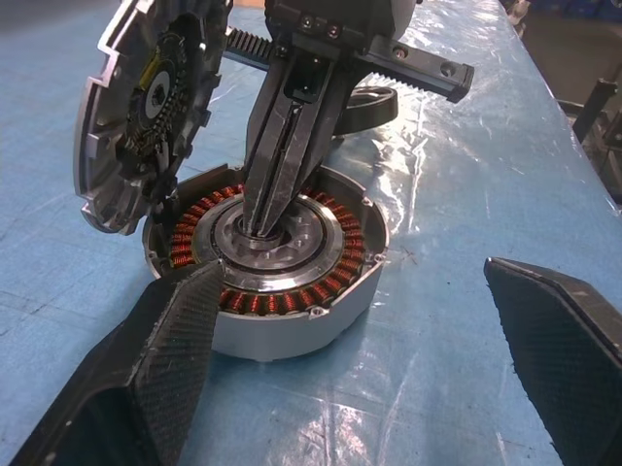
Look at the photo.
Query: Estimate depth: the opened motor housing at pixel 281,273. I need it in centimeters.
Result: Maybe 13.9 centimeters.
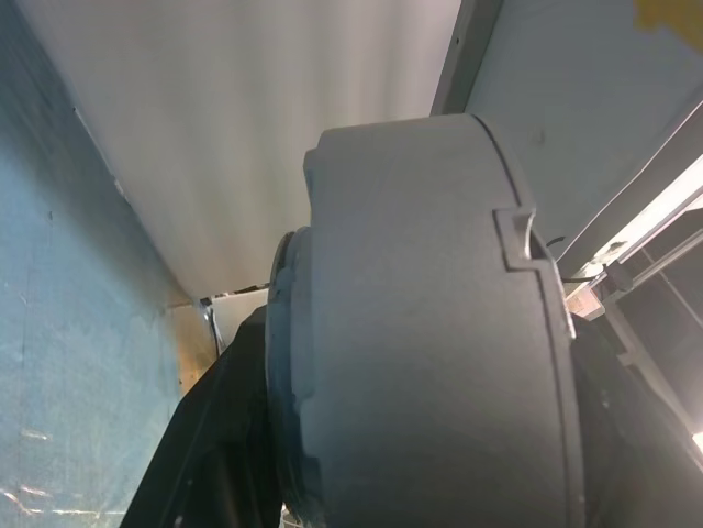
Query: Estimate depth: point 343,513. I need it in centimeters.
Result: Maybe 5.9 centimeters.
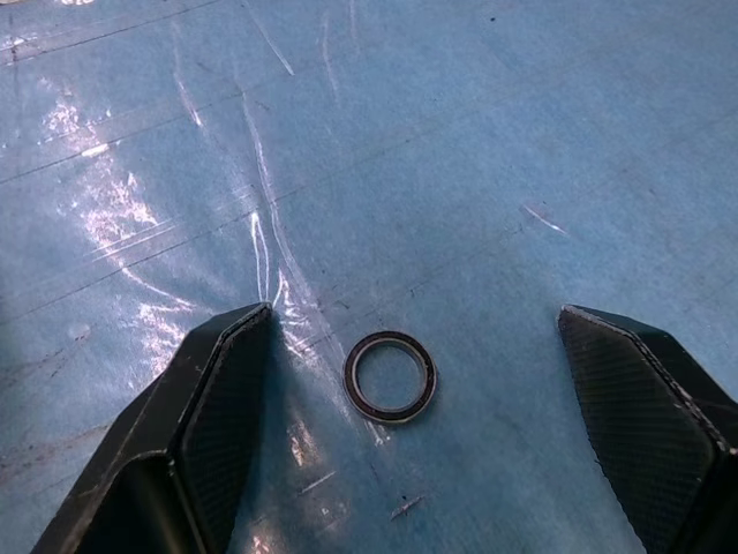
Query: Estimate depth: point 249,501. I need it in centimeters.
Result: Maybe 8.8 centimeters.
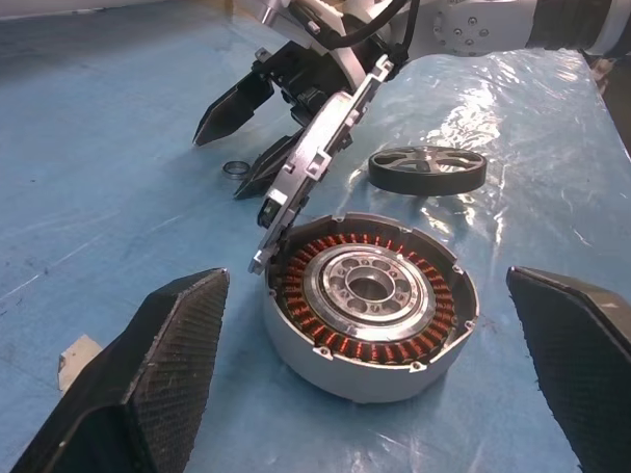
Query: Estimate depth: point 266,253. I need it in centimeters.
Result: Maybe 15.7 centimeters.
